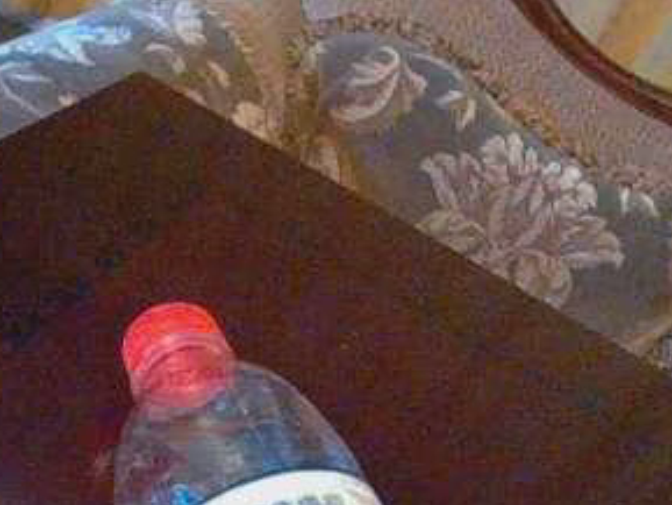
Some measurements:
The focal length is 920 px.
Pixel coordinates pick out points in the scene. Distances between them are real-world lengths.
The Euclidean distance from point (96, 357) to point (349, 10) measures 50.2 inches.
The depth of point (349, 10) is 59.3 inches.
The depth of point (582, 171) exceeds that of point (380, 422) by 42.1 inches.
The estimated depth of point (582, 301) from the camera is 54.8 inches.
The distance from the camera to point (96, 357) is 11.9 inches.
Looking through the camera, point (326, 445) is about 8.6 inches away.
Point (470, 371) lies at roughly 15.8 inches from the camera.
